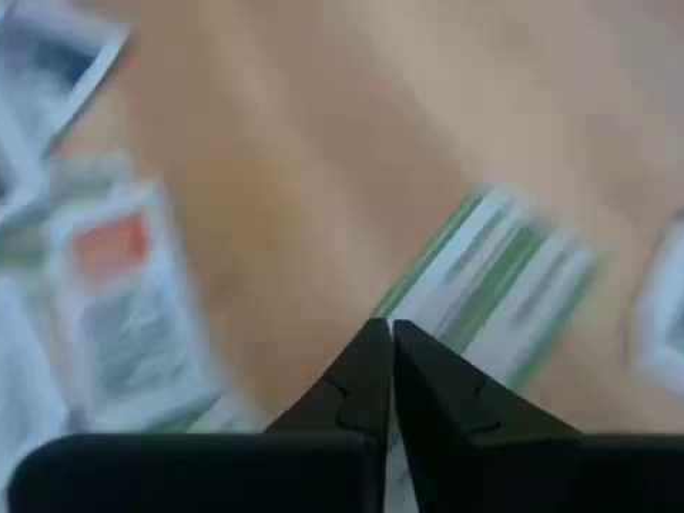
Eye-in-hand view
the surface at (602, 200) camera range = 12.7 cm
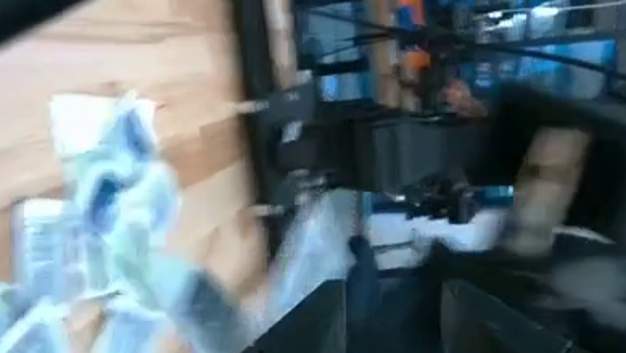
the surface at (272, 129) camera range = 54.8 cm
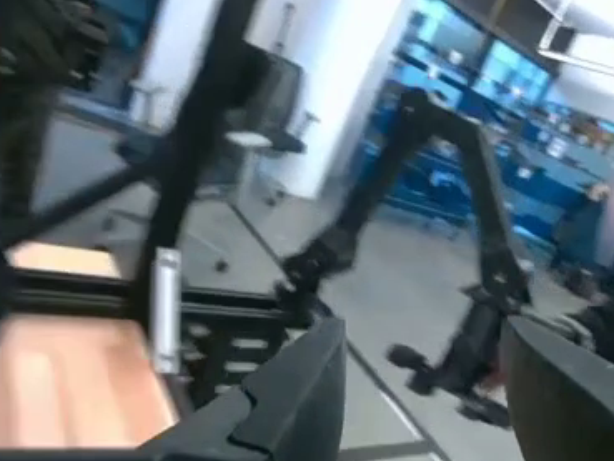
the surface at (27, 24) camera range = 190.6 cm
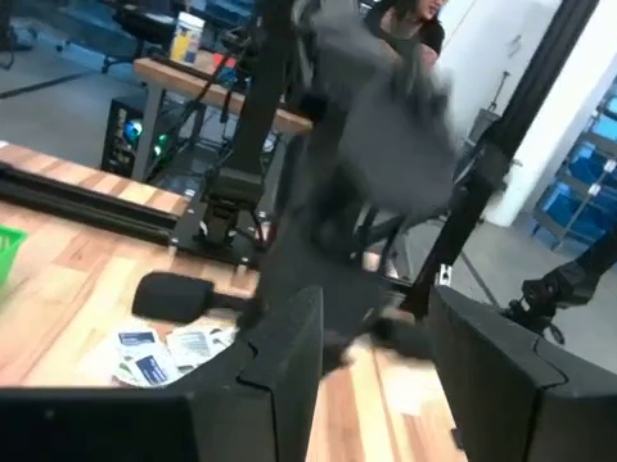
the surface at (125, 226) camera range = 64.0 cm
